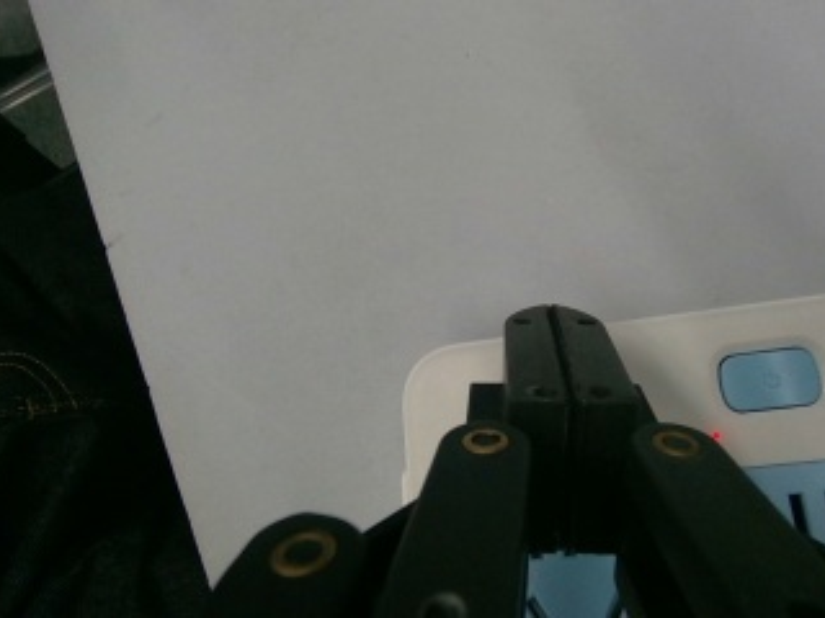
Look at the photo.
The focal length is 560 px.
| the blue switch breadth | 1.1 cm |
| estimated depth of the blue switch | 10.8 cm |
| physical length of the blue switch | 1.8 cm |
